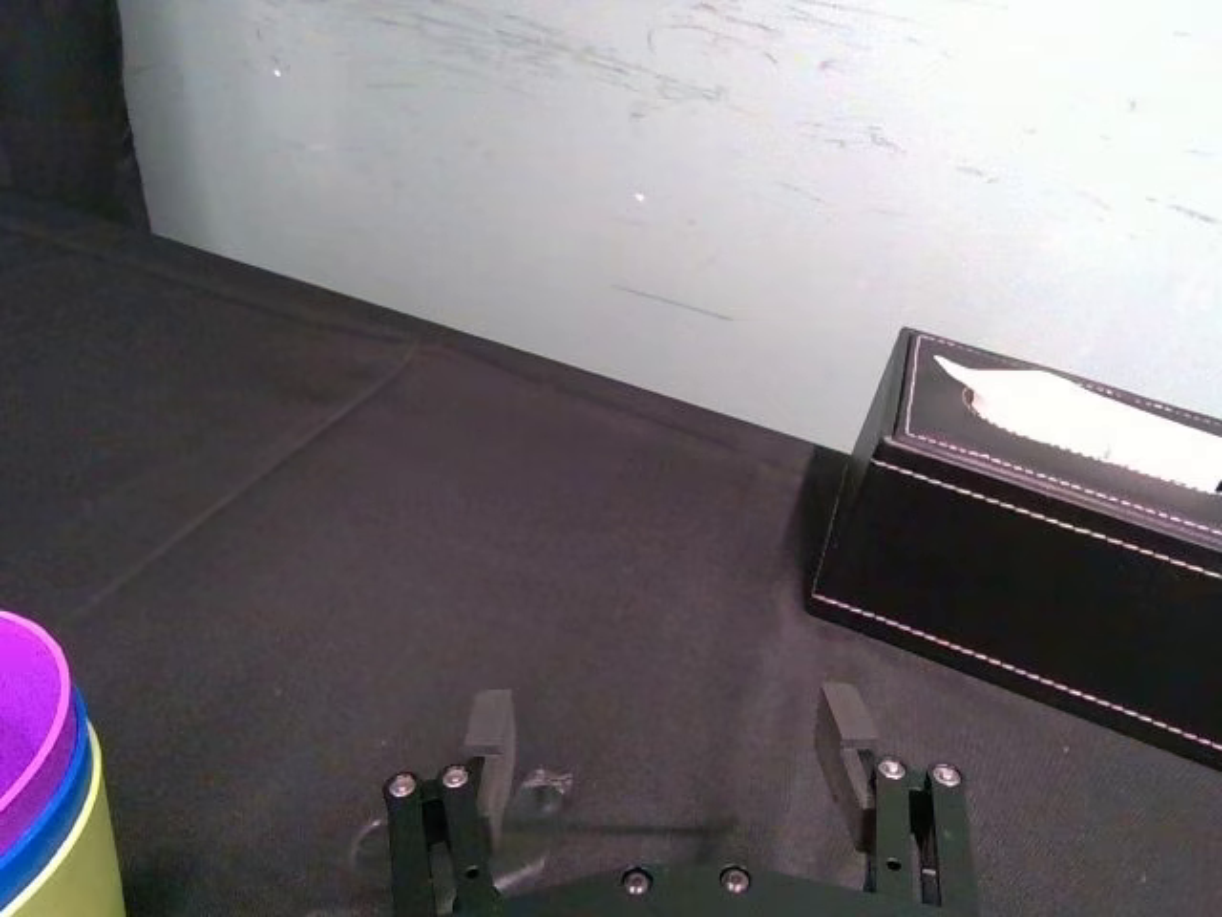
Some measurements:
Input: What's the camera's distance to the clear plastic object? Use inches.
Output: 9.5
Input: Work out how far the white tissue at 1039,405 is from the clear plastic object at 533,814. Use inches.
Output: 10.3
